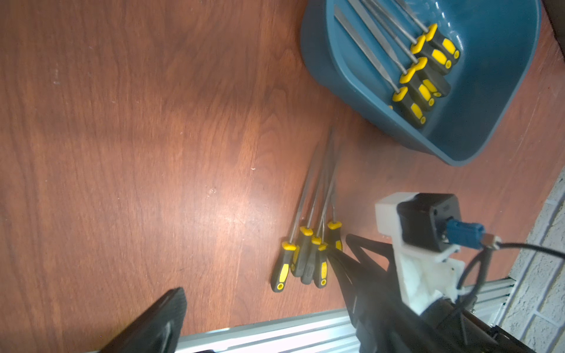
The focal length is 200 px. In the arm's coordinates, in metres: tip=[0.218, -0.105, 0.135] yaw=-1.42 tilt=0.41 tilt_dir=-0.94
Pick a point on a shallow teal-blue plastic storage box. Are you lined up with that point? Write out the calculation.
Shallow teal-blue plastic storage box: at (493, 28)
Where the gripper would land: (235, 197)
Offset right in the picture ≈ 0.284 m
Offset up in the picture ≈ 0.163 m
Picture right, in the arm's axes = (cos(yaw), sin(yaw)) = (cos(-1.42), sin(-1.42)) = (0.150, -0.989)
Picture up, in the arm's axes = (-sin(yaw), cos(yaw)) = (0.989, 0.150)
Move = offset right × picture right + offset up × picture up = 0.284 × (0.150, -0.989) + 0.163 × (0.989, 0.150) = (0.204, -0.256) m
Goal = tip + move = (0.218, -0.105) + (0.204, -0.256) = (0.422, -0.361) m
Length of the move = √(0.204² + (-0.256)²) = 0.327 m
Lined up (within 0.02 m)? 0.327 ≥ 0.02, so no
